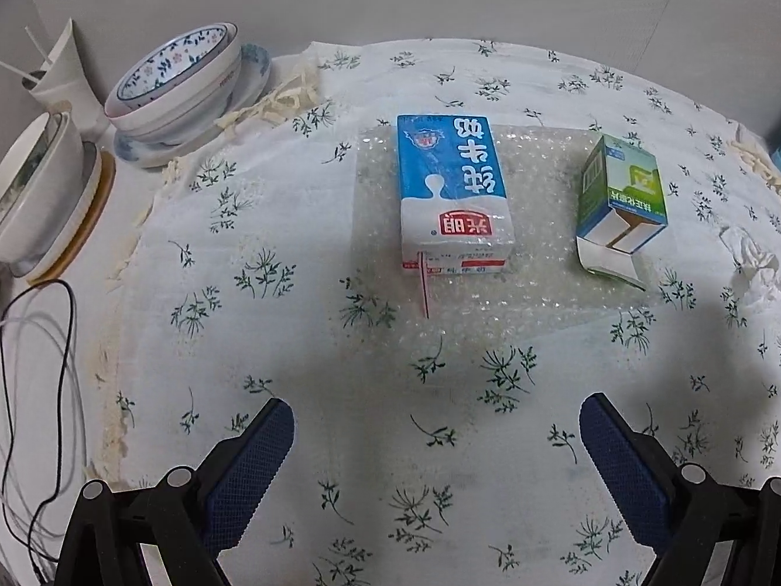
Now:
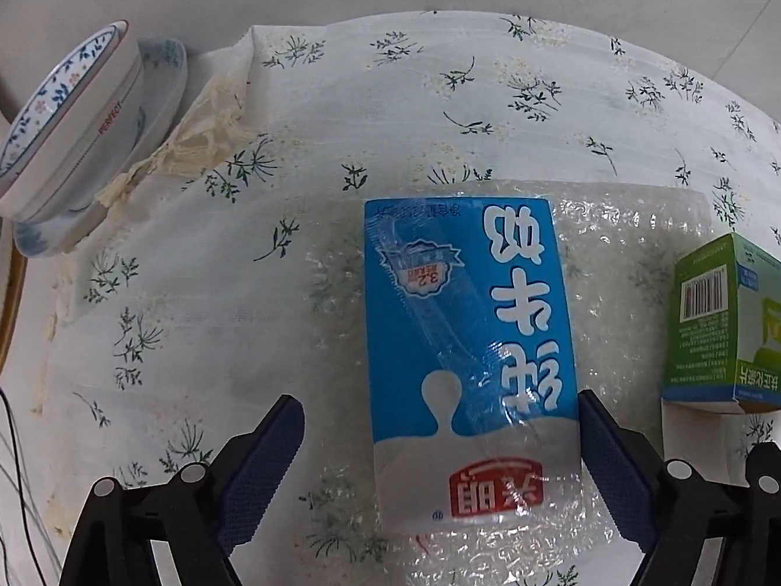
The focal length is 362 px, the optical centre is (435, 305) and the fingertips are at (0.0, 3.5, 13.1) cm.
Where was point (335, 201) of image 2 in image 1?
[373, 134]
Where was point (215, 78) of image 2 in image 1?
[300, 65]
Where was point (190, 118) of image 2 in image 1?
[284, 86]
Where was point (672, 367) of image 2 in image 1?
[580, 216]
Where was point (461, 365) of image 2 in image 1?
[444, 173]
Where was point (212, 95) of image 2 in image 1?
[301, 73]
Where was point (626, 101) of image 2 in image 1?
[557, 89]
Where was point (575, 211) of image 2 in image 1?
[512, 139]
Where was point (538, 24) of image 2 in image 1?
[497, 45]
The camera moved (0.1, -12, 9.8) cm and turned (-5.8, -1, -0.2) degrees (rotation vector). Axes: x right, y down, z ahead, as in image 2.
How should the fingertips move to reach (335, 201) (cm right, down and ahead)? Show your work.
In image 1: (373, 134)
Lens distortion: too large to triangulate
Estimated depth: about 16.6 cm
Right of the camera: about -4.9 cm
Down from the camera: about -5.1 cm
From the fingertips = (right, down, depth) - fingertips = (-4.9, -5.1, 16.6) - (0.0, 3.5, 13.1) = (-4.9, -8.6, 3.5) cm
Between the fingers? no
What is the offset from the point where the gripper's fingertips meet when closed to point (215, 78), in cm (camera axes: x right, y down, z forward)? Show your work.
In image 1: (300, 65)
Lens distortion: too large to triangulate
Estimated depth: about 14.0 cm
Right of the camera: about -12.0 cm
Down from the camera: about -12.3 cm
From the fingertips = (right, down, depth) - fingertips = (-12.0, -12.3, 14.0) - (0.0, 3.5, 13.1) = (-12.0, -15.8, 0.9) cm
Between the fingers? no
